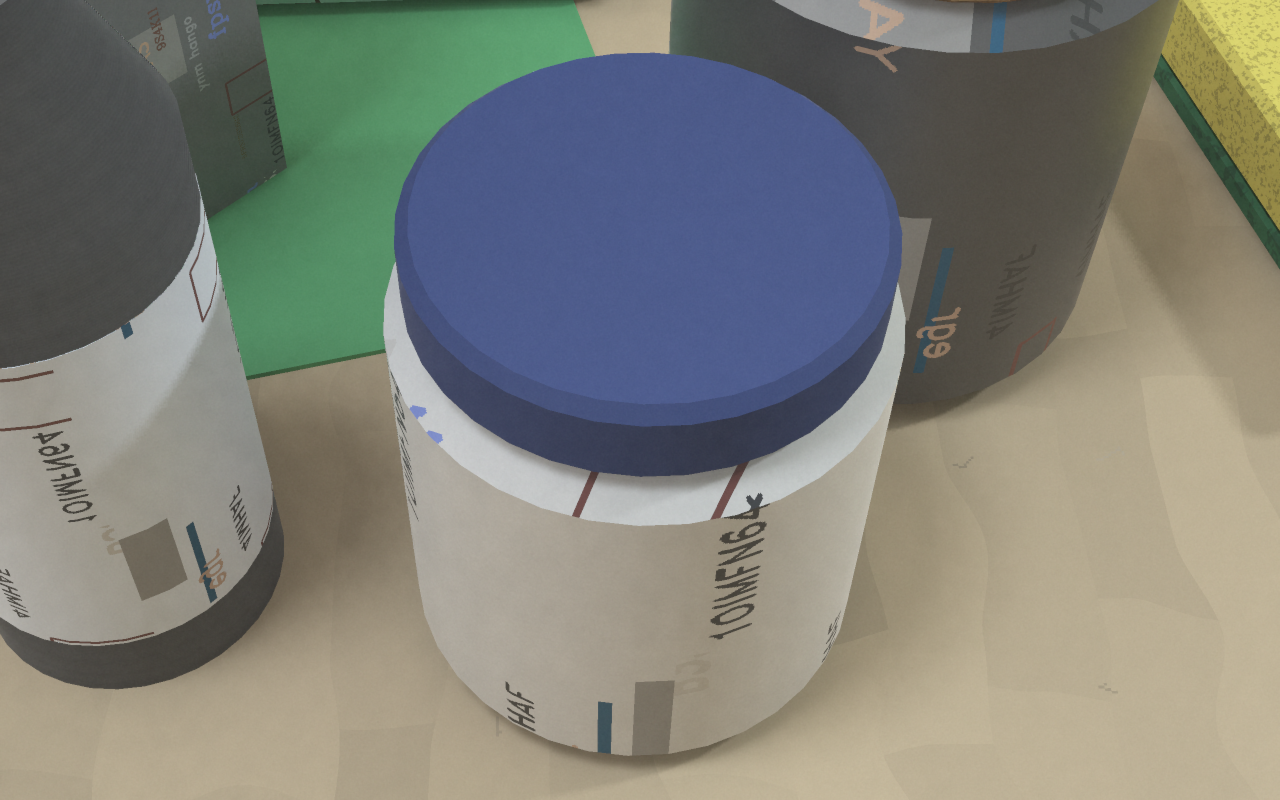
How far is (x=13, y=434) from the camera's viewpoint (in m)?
0.240

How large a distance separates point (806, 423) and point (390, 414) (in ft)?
0.412

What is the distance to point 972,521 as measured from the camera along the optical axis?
324 millimetres

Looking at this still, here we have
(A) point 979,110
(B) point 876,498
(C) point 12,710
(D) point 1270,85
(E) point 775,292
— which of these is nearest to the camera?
(E) point 775,292

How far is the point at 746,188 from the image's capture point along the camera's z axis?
24.3cm

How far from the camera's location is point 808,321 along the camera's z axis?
0.750ft

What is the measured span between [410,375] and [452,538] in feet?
0.090

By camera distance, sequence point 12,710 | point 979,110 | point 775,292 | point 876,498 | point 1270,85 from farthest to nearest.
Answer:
point 1270,85
point 876,498
point 12,710
point 979,110
point 775,292

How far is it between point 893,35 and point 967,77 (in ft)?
0.044

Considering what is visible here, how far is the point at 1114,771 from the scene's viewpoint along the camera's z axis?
293mm

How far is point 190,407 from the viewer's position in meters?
0.257

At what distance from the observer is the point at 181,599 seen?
0.284m

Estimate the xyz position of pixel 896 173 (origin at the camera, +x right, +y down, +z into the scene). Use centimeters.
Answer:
(4.2, -3.7, 28.3)

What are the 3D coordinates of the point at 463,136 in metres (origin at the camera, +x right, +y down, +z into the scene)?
(-0.025, -0.038, 0.248)

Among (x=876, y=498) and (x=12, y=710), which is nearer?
(x=12, y=710)

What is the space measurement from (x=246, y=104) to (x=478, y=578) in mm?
138

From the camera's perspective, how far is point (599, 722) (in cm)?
27.8

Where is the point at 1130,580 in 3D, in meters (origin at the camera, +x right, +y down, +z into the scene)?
(0.089, 0.033, 0.317)

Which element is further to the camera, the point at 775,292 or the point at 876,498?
the point at 876,498

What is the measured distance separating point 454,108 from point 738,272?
0.169 m

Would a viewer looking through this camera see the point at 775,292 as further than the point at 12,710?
No

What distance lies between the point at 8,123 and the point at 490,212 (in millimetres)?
63

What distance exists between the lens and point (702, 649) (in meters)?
0.261
